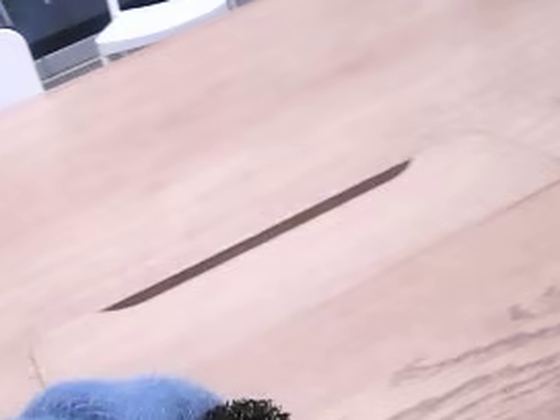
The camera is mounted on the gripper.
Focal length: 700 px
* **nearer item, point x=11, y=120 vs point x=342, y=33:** point x=342, y=33
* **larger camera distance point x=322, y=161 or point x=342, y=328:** point x=322, y=161
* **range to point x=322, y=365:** 0.342 m
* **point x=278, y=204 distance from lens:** 0.476 m
